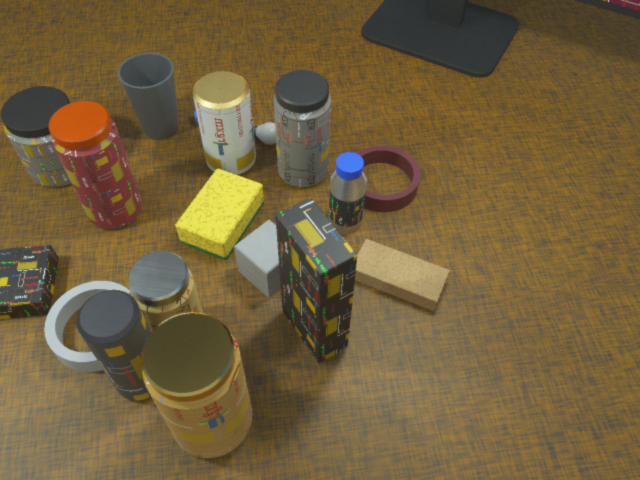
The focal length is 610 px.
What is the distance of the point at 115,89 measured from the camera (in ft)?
2.936

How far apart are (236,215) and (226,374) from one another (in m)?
0.272

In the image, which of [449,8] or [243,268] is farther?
[449,8]

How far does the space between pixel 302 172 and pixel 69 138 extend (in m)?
0.270

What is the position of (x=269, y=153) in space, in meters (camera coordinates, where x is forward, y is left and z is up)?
(0.822, 0.068, 0.116)

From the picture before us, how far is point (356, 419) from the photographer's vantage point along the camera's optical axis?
60.8 centimetres

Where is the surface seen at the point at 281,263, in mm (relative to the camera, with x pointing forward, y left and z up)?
(595, 37, -23)

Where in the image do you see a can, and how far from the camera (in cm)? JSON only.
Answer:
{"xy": [116, 339], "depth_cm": 51.3}

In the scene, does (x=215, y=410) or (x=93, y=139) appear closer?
(x=215, y=410)

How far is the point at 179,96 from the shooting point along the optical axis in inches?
34.95

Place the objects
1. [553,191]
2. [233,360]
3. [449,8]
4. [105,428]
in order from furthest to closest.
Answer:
[449,8] > [553,191] > [105,428] > [233,360]

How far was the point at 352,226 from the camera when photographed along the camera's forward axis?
2.406ft

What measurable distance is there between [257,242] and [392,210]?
0.619 ft

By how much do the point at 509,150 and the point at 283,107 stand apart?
33.3 centimetres

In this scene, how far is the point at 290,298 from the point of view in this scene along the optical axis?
0.624 m

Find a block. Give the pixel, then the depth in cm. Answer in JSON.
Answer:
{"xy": [260, 258], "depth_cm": 65.8}

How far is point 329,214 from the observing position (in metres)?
0.738

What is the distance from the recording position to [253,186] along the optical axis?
2.425 ft

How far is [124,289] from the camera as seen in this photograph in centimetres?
66.6
